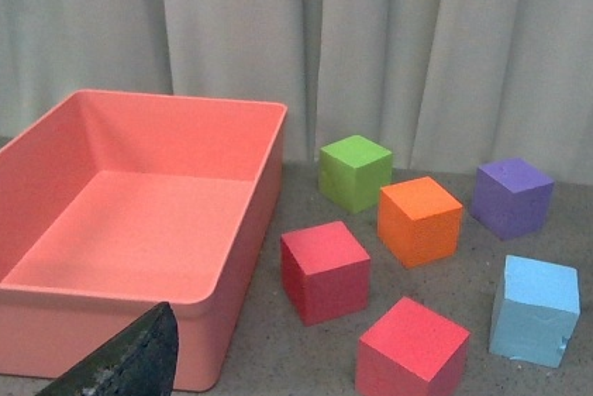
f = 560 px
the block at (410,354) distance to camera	39.3 cm
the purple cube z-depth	58.4 cm
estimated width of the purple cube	8.0 cm
